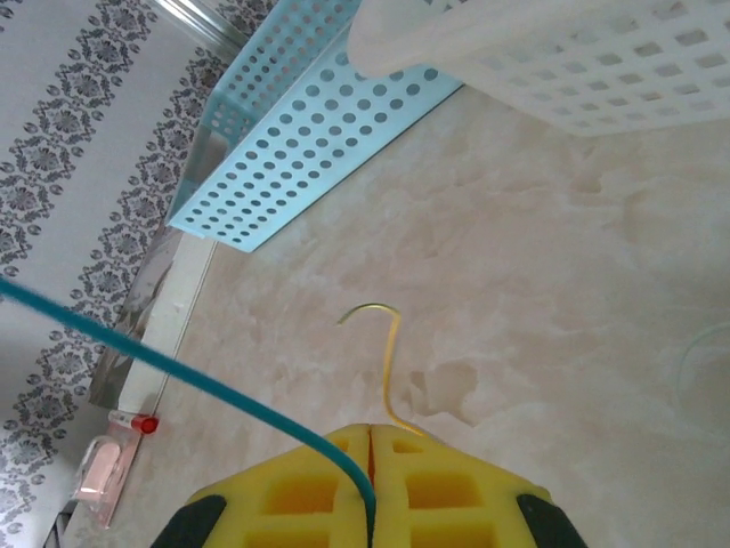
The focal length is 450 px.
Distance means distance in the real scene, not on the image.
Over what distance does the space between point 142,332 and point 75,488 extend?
178 mm

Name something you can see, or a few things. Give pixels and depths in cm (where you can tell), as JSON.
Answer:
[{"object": "blue cable", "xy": [171, 365]}, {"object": "yellowish cable", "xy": [389, 354]}, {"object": "white basket", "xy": [570, 57], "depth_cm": 13.0}, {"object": "blue basket", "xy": [308, 126], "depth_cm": 31.0}, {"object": "table", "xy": [570, 285], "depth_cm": 17.8}]

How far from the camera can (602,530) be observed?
0.14 metres

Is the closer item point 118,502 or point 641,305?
point 641,305

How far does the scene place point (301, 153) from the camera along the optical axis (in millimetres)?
331

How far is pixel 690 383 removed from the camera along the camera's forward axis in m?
0.14

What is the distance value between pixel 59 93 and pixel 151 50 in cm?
14.6

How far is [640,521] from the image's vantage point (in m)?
0.13

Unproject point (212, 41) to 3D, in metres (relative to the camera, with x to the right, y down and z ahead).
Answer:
(-0.243, -0.378, 0.709)

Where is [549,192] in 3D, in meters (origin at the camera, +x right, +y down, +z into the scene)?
(0.084, -0.039, 0.204)

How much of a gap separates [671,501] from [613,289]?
0.232 ft

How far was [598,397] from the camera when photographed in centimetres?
15.3

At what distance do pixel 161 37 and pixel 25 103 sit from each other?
0.708ft

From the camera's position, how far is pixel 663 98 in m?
0.14

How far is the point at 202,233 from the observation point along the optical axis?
1.356 feet

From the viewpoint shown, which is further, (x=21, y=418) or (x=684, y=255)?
(x=21, y=418)

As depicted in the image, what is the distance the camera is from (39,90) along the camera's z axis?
583mm

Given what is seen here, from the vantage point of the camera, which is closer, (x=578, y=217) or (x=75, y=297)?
(x=578, y=217)
